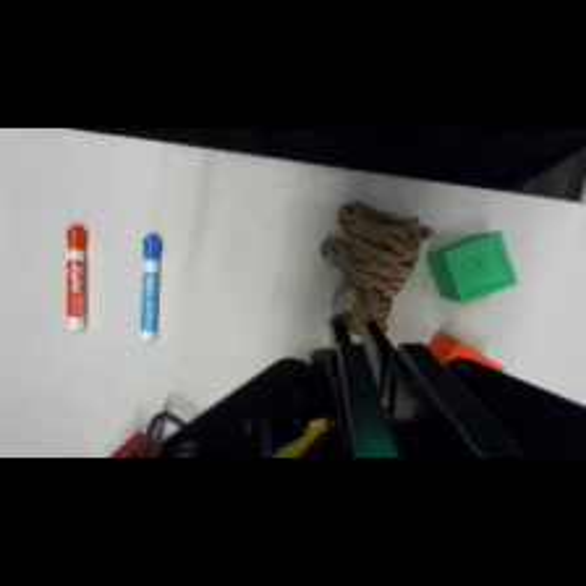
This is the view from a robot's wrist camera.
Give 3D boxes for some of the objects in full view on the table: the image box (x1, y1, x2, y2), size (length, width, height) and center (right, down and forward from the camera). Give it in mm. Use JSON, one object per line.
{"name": "tiger plush toy", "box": [322, 204, 434, 335], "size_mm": [125, 91, 62], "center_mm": [74, -26, 340]}
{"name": "green cube", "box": [429, 233, 518, 303], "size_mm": [65, 62, 49], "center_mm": [187, -28, 341]}
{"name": "blue marker", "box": [141, 235, 162, 343], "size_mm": [125, 19, 15], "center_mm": [-165, -4, 378]}
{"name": "red object", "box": [68, 262, 86, 317], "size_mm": [64, 15, 15], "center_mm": [-257, -6, 383]}

